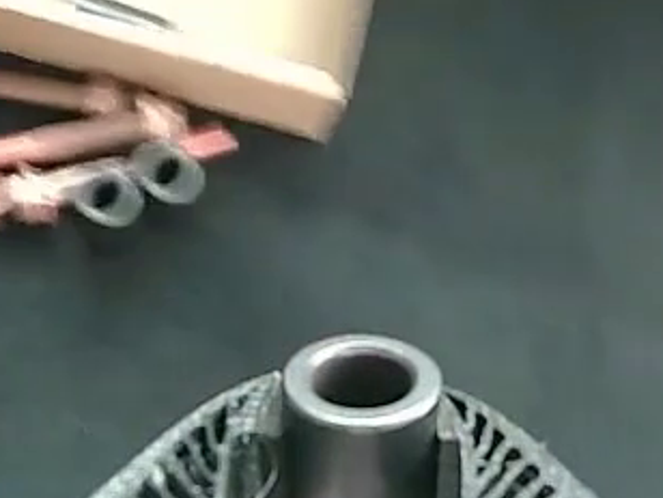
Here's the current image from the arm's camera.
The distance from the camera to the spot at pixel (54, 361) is 32 cm.
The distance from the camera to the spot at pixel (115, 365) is 33 cm.
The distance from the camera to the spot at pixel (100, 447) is 32 cm.
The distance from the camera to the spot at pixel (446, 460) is 12 cm.
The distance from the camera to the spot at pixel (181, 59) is 32 cm.
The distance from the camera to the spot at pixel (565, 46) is 40 cm.
